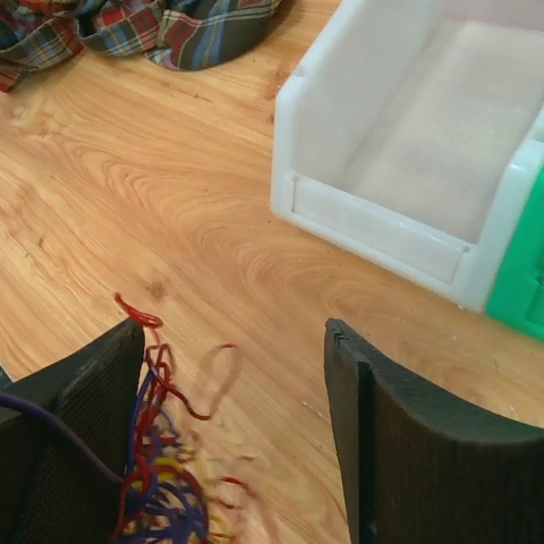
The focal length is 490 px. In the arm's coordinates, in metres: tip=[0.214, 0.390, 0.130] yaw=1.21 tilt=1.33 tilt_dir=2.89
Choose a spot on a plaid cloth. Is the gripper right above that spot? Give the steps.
Plaid cloth: pixel (20, 34)
Where the gripper would land: (337, 399)
Gap right in the picture ≈ -0.250 m
Gap up in the picture ≈ 0.326 m
Picture right, in the arm's axes = (cos(yaw), sin(yaw)) = (cos(1.21), sin(1.21)) = (0.353, 0.936)
Picture up, in the arm's axes = (-sin(yaw), cos(yaw)) = (-0.936, 0.353)
Move = gap right · picture right + gap up · picture up = -0.250 · (0.353, 0.936) + 0.326 · (-0.936, 0.353) = (-0.393, -0.119) m
Goal = tip + move = (0.214, 0.390) + (-0.393, -0.119) = (-0.179, 0.271) m
Distance to move = √((-0.393)² + (-0.119)²) = 0.411 m
Lined up (within 0.02 m)? 0.411 ≥ 0.02, so no
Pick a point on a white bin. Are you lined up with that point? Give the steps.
White bin: pixel (424, 116)
Where the gripper would land: (337, 399)
Gap right in the picture ≈ 0.065 m
Gap up in the picture ≈ 0.158 m
Picture right, in the arm's axes = (cos(yaw), sin(yaw)) = (cos(1.21), sin(1.21)) = (0.353, 0.936)
Picture up, in the arm's axes = (-sin(yaw), cos(yaw)) = (-0.936, 0.353)
Move = gap right · picture right + gap up · picture up = 0.065 · (0.353, 0.936) + 0.158 · (-0.936, 0.353) = (-0.125, 0.117) m
Goal = tip + move = (0.214, 0.390) + (-0.125, 0.117) = (0.089, 0.507) m
Distance to move = √((-0.125)² + 0.117²) = 0.171 m
Lined up (within 0.02 m)? 0.171 ≥ 0.02, so no
